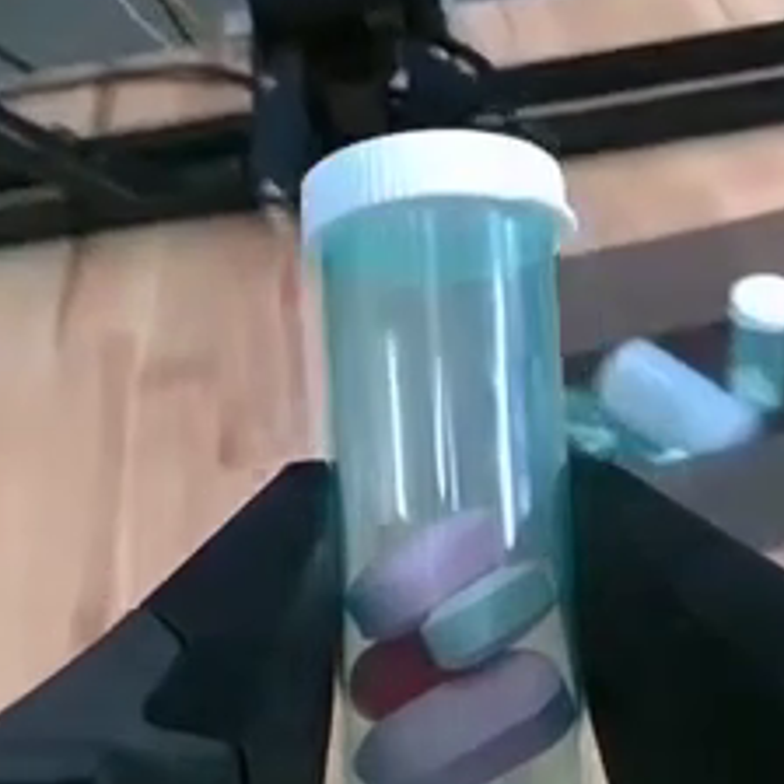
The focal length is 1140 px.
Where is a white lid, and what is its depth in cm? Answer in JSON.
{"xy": [418, 162], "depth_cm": 9.8}
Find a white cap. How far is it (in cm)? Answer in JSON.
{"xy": [768, 302], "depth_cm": 44.6}
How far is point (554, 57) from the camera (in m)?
0.668
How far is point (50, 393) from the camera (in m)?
0.553
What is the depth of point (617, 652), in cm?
8.7
